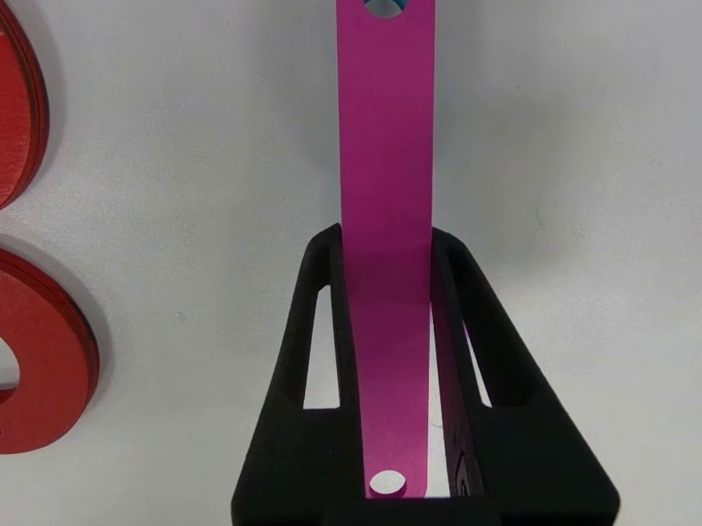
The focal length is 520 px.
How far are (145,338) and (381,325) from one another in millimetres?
78

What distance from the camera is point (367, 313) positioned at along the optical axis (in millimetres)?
120

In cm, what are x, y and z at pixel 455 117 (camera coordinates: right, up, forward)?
(2.6, 3.7, 12.9)

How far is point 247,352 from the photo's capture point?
0.520ft

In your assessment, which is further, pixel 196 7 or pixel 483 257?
pixel 483 257

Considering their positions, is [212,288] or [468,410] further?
[212,288]

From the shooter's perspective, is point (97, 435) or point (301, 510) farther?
point (97, 435)

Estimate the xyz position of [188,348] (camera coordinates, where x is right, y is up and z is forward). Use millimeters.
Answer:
(-50, -26, 157)

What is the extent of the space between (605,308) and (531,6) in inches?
3.43

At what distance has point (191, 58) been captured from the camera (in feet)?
0.405

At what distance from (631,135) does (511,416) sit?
0.298 ft

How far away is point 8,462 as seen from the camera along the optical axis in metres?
0.177

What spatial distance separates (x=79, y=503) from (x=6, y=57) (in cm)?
15.2

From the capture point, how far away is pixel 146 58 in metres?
0.123

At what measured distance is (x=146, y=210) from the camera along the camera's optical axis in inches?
5.48

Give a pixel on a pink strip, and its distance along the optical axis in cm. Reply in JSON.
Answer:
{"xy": [386, 182], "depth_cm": 11.0}

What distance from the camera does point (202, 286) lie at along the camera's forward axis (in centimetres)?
14.9

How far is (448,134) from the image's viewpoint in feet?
0.430
